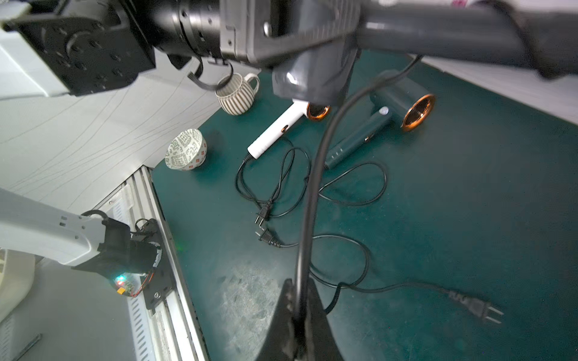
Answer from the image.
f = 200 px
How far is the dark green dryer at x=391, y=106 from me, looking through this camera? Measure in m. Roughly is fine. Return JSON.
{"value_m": 0.41}
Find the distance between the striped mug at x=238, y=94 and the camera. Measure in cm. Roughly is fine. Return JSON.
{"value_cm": 57}
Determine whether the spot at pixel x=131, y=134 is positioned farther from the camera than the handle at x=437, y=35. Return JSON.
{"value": true}
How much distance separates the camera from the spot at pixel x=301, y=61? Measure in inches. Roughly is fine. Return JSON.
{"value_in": 6}
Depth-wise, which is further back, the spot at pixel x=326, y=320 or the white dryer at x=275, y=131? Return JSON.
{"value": "white dryer at x=275, y=131"}
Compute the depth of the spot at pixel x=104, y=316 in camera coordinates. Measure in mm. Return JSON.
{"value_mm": 471}
